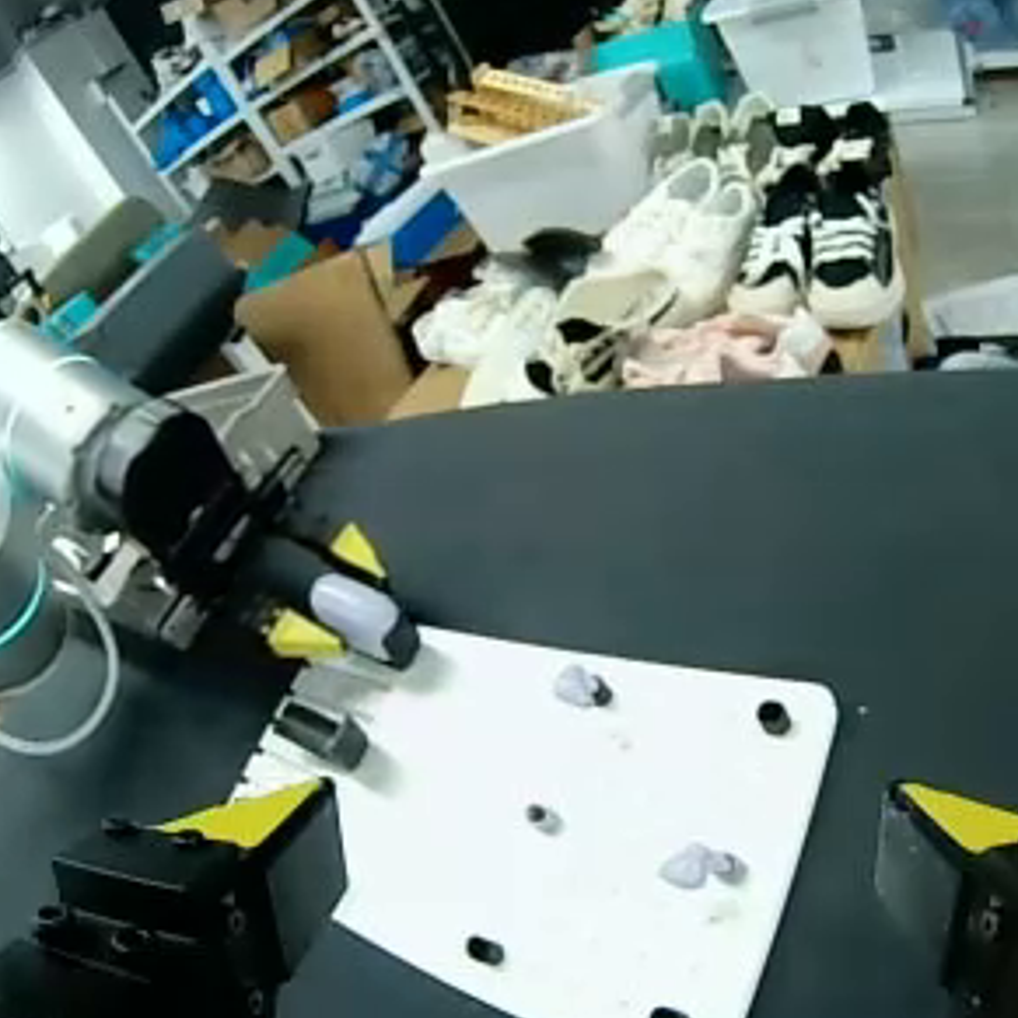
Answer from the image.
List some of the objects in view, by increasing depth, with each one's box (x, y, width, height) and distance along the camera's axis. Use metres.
1. black sneaker: [805, 175, 98, 157], 0.778 m
2. black sneaker: [728, 161, 91, 157], 0.844 m
3. white sneaker: [661, 182, 95, 143], 0.919 m
4. white sneaker: [602, 157, 119, 112], 0.959 m
5. white plastic bin: [420, 63, 241, 189], 1.135 m
6. teal box: [588, 10, 143, 102], 1.204 m
7. cardboard box: [238, 255, 175, 172], 1.594 m
8. cardboard box: [266, 84, 70, 59], 3.262 m

